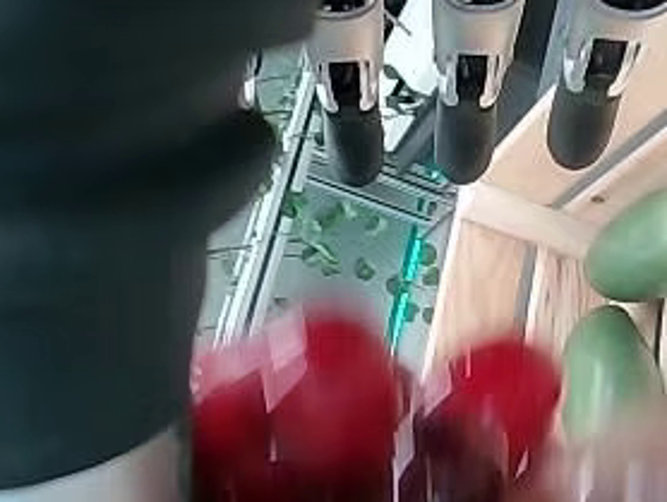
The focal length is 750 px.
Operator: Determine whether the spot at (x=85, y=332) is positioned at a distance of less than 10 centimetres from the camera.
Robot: Yep.
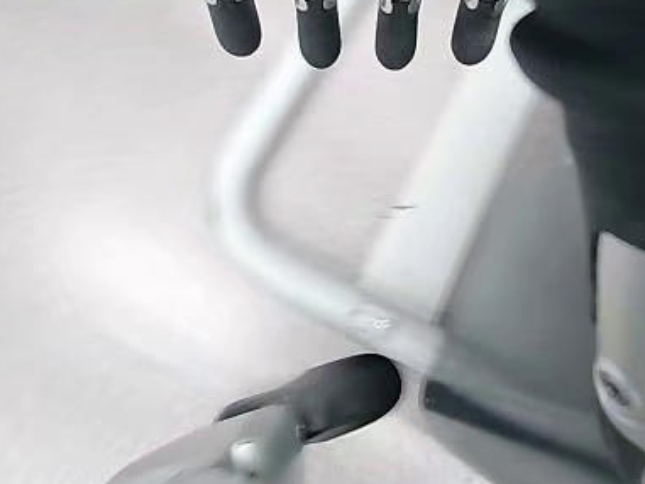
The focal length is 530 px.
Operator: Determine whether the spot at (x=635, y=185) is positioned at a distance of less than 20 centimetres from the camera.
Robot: Yep.
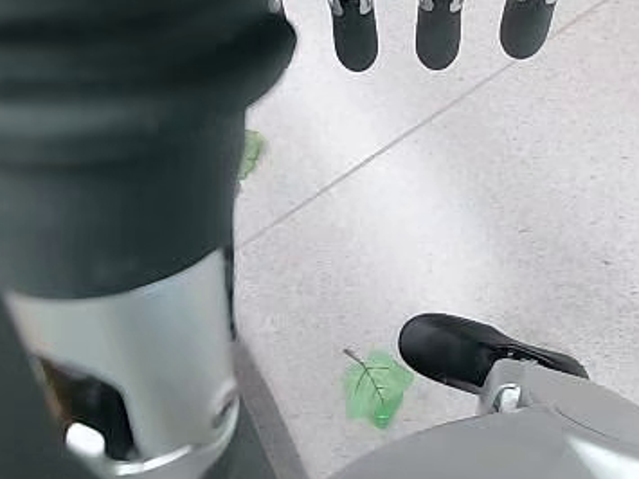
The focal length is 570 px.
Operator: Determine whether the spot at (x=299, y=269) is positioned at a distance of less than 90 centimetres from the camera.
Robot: Yep.
